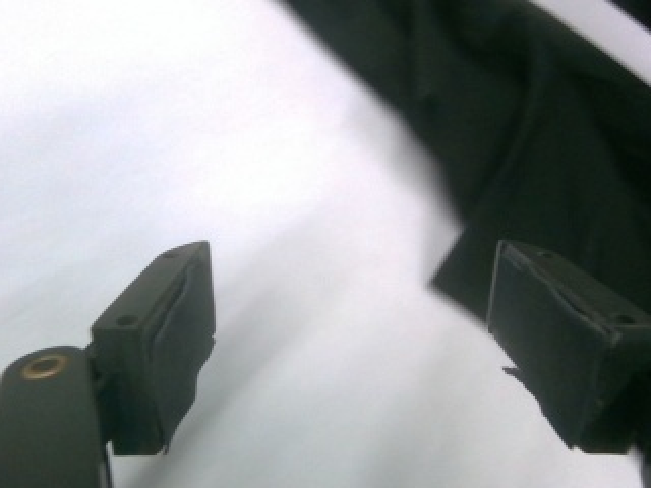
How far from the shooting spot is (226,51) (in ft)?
0.674

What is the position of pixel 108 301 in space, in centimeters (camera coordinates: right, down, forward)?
(-6.8, 1.8, 13.5)

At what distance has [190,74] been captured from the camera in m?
0.191

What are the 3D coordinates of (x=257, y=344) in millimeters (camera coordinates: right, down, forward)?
(-23, 33, 145)

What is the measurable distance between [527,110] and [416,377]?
0.171m

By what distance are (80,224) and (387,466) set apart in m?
0.128

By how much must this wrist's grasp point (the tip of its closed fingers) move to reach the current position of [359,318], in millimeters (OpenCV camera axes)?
(7, 20, 50)

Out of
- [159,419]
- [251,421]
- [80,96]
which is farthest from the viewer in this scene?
[80,96]

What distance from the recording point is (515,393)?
0.172 m

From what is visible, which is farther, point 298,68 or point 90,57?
point 298,68

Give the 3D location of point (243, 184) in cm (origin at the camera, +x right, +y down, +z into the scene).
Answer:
(-3.3, -2.4, 17.3)

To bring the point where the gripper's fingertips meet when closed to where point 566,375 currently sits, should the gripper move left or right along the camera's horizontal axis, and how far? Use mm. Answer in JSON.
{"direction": "right", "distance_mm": 36}

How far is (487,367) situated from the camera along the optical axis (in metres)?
0.173

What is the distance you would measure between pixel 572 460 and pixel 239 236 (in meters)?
0.149

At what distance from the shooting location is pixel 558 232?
0.222 m

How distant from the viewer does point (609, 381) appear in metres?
0.069

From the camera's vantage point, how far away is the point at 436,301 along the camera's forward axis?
0.587 ft

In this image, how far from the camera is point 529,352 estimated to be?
87 mm

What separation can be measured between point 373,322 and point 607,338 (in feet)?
0.332

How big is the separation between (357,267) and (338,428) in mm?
60

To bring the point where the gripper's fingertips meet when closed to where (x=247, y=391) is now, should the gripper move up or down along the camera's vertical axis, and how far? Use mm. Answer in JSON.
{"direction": "down", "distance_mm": 39}

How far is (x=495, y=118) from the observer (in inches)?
9.48

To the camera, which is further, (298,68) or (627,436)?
(298,68)

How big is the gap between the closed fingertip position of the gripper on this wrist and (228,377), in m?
0.055

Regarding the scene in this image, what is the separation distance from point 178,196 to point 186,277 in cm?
8.4

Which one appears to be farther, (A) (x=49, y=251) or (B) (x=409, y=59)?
(B) (x=409, y=59)

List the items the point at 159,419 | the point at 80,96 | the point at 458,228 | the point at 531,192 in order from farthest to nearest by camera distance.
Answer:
the point at 531,192, the point at 458,228, the point at 80,96, the point at 159,419
